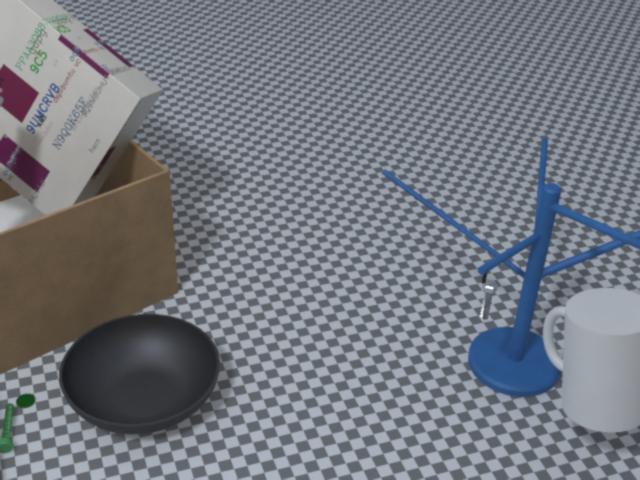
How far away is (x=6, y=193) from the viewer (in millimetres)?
1261

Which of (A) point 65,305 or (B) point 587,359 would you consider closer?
(B) point 587,359

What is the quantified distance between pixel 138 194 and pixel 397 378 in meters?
0.337

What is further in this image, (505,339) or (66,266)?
(505,339)

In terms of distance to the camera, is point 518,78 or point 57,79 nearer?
point 57,79

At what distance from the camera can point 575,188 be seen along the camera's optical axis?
132.5 cm

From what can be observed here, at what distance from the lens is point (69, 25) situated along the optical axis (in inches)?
39.84

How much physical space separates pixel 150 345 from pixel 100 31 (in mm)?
832

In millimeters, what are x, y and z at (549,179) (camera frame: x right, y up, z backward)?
(323, 85, -1341)

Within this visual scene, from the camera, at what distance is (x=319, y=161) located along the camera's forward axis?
1357 millimetres

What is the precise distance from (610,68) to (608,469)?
0.895 meters

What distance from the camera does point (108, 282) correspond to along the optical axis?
1.036 metres

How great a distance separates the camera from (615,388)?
0.838 m

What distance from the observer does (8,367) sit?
39.49 inches

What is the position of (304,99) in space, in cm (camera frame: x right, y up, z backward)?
(-2.4, 22.1, -150.1)

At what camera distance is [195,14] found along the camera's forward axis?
68.59 inches

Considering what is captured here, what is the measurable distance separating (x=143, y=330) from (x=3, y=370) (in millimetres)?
150
